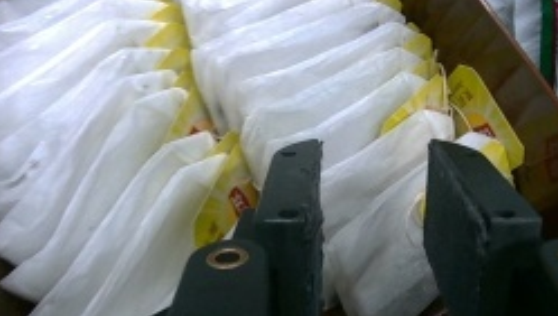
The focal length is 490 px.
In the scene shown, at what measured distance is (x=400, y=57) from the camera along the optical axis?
0.129 m

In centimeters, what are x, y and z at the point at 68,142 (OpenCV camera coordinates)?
(-4.7, -0.3, 11.6)

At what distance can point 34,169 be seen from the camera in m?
0.115

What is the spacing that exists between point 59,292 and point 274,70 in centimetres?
6.9

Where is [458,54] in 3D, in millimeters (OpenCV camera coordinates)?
(50, -29, 132)

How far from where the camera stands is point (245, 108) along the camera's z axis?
0.397ft

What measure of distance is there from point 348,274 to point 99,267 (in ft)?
0.179

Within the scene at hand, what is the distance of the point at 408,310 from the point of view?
4.48 inches

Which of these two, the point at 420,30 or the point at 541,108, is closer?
the point at 541,108

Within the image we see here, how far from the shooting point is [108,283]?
0.352 feet

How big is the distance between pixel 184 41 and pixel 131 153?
0.036 metres

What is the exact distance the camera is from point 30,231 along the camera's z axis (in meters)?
0.109

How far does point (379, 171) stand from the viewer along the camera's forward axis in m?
0.119

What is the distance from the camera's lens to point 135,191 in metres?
0.114

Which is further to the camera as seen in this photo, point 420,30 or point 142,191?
point 420,30

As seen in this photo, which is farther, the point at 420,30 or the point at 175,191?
the point at 420,30

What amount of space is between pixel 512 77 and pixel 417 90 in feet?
0.079

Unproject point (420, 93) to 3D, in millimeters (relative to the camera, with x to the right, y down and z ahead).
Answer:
(38, -17, 129)

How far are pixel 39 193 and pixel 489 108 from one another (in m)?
0.111

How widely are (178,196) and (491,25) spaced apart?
0.283 feet

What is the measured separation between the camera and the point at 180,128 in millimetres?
125
